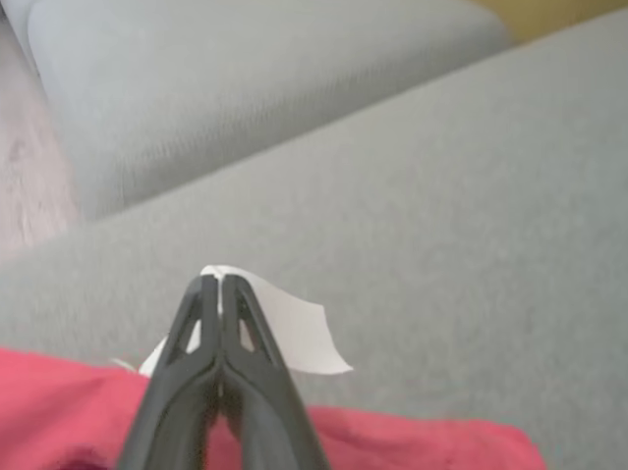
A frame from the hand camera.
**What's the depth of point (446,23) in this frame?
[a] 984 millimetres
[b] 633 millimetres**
[b] 633 millimetres

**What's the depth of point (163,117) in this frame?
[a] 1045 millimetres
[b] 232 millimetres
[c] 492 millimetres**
[c] 492 millimetres

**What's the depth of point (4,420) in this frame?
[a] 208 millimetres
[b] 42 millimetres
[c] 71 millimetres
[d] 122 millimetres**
[d] 122 millimetres

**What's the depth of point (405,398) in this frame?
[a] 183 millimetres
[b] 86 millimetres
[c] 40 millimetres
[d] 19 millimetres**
[a] 183 millimetres

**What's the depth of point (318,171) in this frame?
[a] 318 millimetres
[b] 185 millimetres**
[a] 318 millimetres

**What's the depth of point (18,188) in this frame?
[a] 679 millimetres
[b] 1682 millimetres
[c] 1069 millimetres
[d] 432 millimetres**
[c] 1069 millimetres

